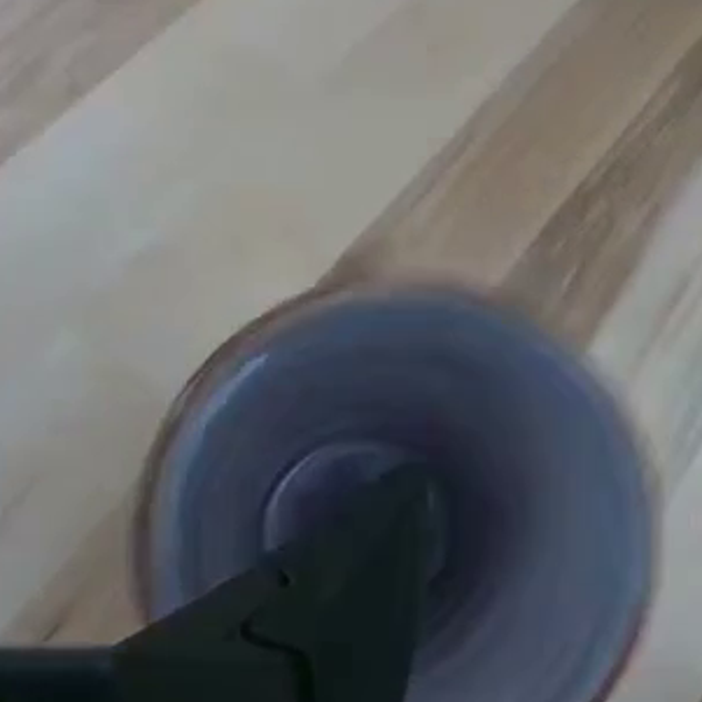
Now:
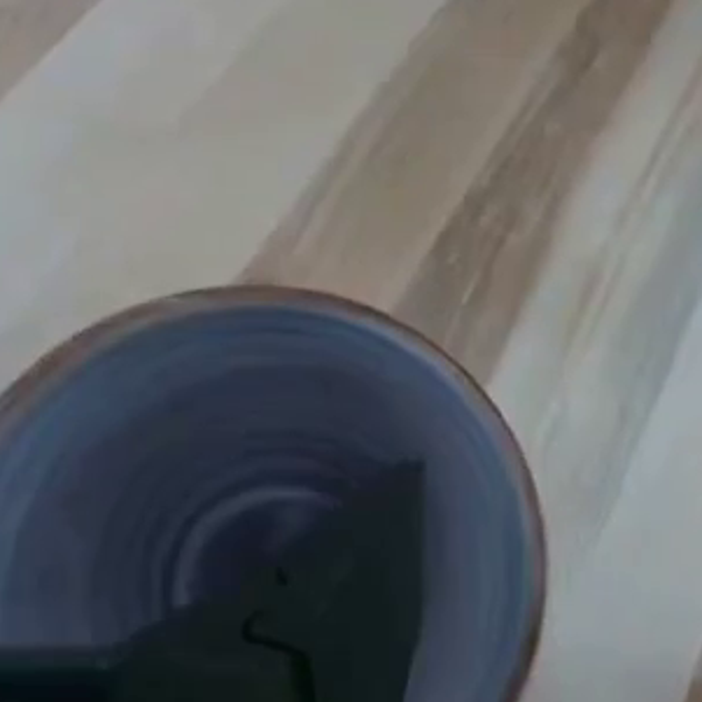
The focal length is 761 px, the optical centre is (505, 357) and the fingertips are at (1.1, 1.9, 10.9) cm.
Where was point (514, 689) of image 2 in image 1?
[605, 672]
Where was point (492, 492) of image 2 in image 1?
[597, 467]
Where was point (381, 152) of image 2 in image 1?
[505, 134]
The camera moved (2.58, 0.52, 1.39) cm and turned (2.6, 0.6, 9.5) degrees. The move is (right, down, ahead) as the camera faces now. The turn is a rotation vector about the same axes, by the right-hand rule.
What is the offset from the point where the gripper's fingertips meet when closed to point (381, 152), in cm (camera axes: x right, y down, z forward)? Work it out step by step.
Match in image 1: (505, 134)
Lens distortion: small
Corrected for the turn = (505, 134) rotated by (-2.6, -0.6, -9.5) degrees = (464, 174)
Disparity in x = 464 - 381 = 83 px
Pixels from centre = 464 - 505 = -41 px
Depth = (focal length * move right - pixels from centre * move ahead) / disparity = (761 * 2.58 - (-41) * 1.39) / 83 = (1963.38 - (-56.99)) / 83 = 2020.37 / 83 = 24.3 cm
Right of the camera = (x - centre x) * depth / focal length = (381 - 505) * 24.3 / 761 = -4.0 cm
Down from the camera = (y - centre y) * depth / focal length = (152 - 357) * 24.3 / 761 = -6.5 cm
From the fingertips = (right, down, depth) - fingertips = (-4.0, -6.5, 24.3) - (1.1, 1.9, 10.9) = (-5.1, -8.4, 13.4) cm
Between the fingers? no
